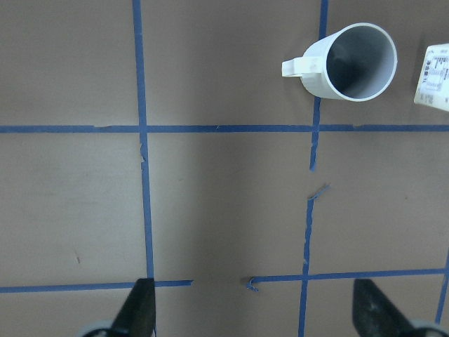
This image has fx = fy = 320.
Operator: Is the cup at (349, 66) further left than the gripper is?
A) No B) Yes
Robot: A
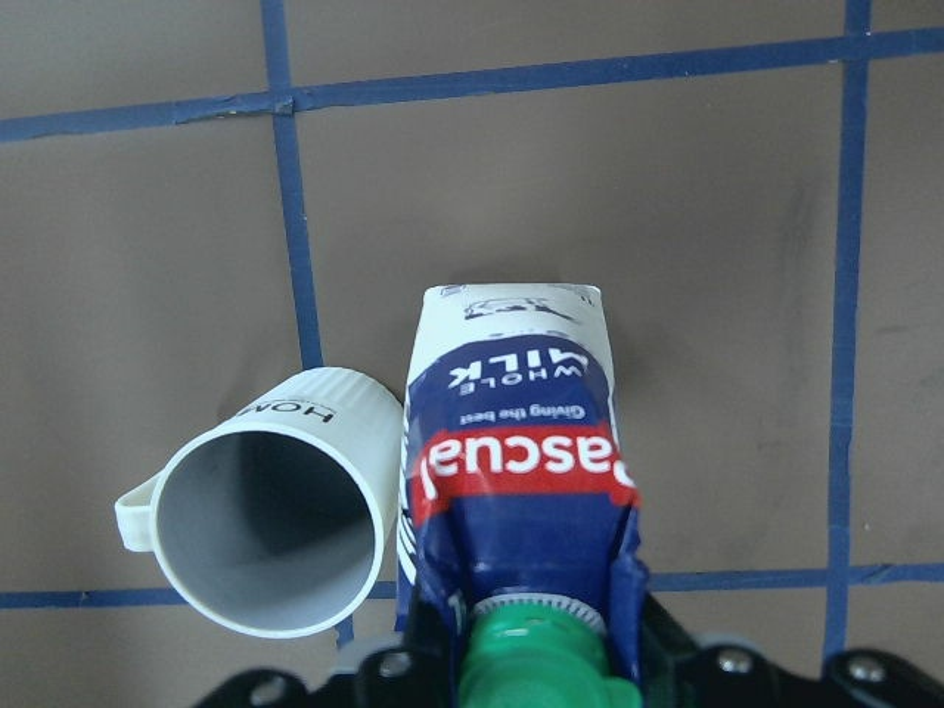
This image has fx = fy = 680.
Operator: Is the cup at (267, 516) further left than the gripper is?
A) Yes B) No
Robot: A
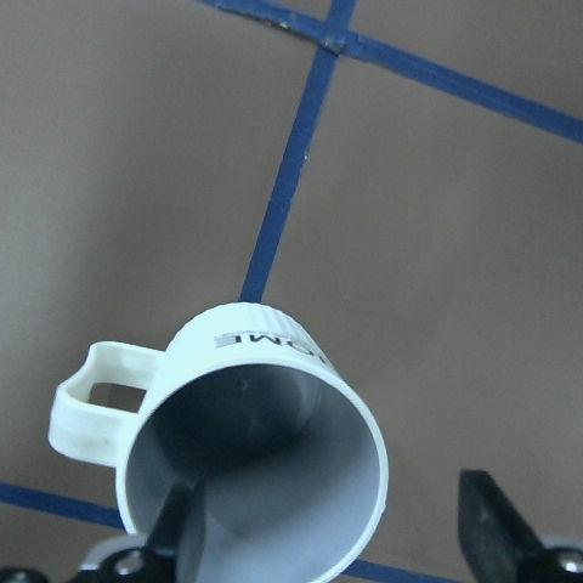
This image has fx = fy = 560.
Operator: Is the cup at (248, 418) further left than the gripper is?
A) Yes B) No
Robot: A
